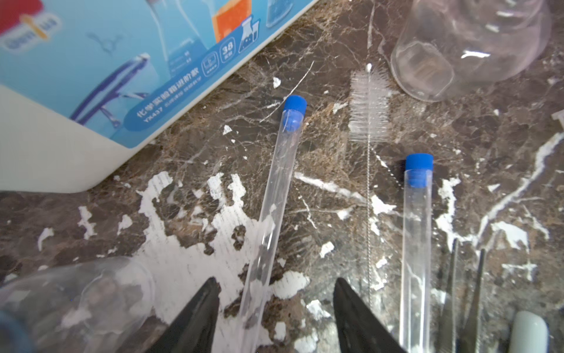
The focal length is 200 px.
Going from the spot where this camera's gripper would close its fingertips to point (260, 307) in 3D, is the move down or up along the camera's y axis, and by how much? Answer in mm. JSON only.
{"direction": "down", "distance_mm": 25}

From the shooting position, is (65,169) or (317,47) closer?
(65,169)

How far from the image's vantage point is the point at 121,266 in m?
0.111

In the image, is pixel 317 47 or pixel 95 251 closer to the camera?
pixel 95 251

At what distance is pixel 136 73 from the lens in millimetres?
86

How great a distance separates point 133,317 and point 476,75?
0.240 metres

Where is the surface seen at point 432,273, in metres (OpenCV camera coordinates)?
(0.107, 0.061, 0.133)

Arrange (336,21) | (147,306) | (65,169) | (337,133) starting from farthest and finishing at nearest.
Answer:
1. (336,21)
2. (337,133)
3. (147,306)
4. (65,169)

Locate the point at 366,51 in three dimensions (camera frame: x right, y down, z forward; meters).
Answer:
(0.077, -0.097, 0.165)

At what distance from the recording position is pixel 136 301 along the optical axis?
0.357ft

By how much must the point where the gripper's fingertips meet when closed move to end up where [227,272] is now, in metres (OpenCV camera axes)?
(-0.029, 0.006, 0.031)

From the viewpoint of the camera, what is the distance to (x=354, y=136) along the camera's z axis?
0.148 m

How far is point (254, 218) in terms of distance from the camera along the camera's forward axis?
0.133 meters

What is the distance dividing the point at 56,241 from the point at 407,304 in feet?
0.736

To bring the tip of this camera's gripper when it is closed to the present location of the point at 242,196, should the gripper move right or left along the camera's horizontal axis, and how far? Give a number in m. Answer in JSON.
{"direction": "left", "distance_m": 0.022}

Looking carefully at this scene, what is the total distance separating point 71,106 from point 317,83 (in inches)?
5.66

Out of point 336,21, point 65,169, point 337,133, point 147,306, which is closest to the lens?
point 65,169

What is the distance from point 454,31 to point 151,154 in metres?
0.198

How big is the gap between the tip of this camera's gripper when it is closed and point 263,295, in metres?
0.035

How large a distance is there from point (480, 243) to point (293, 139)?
0.148 meters

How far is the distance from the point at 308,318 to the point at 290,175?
8.5 centimetres

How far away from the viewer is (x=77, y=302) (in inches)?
2.94

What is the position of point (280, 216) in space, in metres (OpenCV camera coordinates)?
(0.003, 0.025, 0.130)

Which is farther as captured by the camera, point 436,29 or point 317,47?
point 317,47

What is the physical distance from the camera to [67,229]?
0.408ft

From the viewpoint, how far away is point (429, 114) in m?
0.157

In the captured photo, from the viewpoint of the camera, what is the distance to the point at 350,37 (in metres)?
0.166
